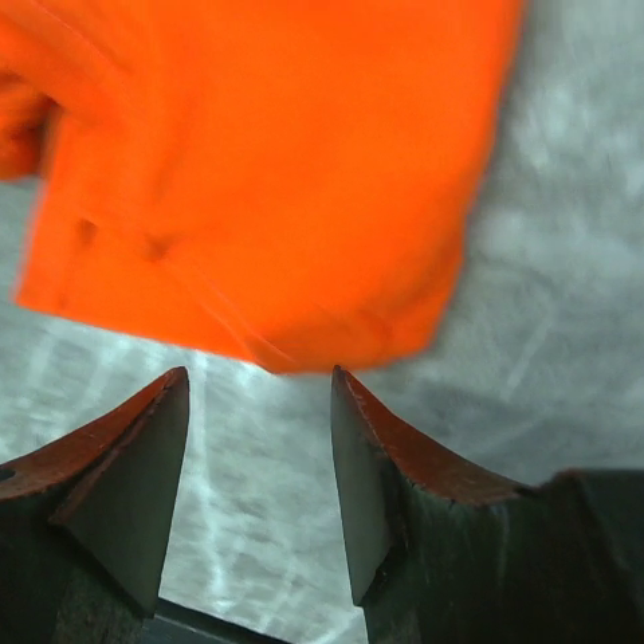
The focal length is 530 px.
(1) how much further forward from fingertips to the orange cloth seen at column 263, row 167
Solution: 60 millimeters
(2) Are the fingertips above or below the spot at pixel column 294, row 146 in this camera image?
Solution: below
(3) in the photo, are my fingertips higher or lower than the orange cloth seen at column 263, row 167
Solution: lower
